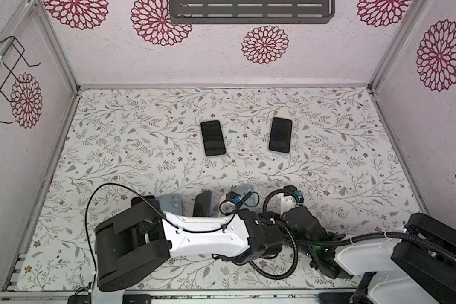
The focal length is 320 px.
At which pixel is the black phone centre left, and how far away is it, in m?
(213, 141), 1.069 m
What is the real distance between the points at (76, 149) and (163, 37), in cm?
48.1
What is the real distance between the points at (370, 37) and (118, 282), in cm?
109.9
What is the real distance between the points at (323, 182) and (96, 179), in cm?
70.5
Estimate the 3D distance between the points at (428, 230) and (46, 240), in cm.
88.4
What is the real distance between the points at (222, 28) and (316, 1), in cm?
31.5
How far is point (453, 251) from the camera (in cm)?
48.0
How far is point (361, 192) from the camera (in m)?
0.96
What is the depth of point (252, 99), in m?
1.20
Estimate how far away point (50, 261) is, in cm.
83.4
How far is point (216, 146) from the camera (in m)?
1.06
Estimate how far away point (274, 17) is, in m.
0.95
